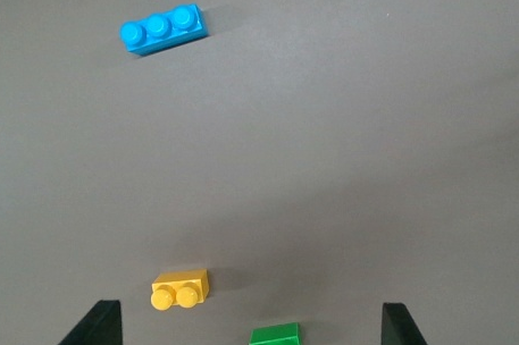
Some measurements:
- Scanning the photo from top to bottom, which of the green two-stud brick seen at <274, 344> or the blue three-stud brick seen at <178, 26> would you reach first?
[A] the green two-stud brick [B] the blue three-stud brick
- [B]
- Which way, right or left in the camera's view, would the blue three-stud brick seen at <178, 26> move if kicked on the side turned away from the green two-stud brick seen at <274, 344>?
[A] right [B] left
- [A]
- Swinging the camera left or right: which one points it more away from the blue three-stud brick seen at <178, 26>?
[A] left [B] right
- [B]
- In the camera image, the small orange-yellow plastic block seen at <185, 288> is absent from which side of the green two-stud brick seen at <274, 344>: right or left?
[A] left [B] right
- [B]
